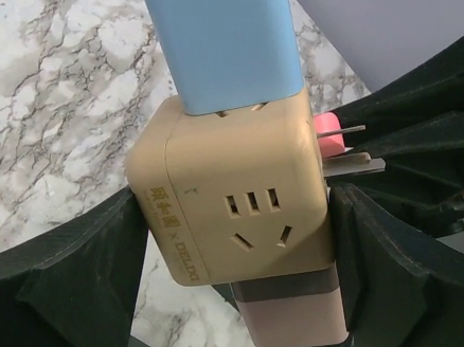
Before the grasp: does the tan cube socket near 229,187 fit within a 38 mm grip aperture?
nope
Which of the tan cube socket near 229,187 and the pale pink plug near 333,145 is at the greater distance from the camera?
pale pink plug
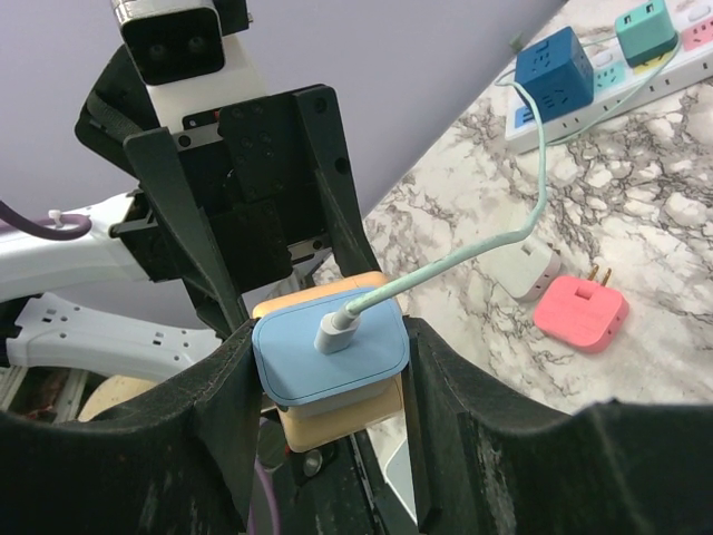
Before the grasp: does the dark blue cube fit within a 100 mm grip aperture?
yep
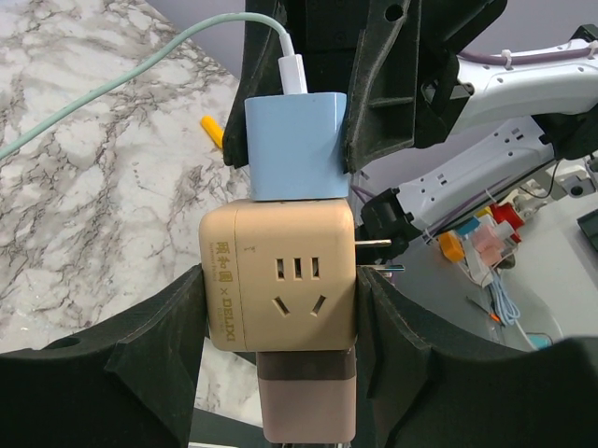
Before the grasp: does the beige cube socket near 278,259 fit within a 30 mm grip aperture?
nope
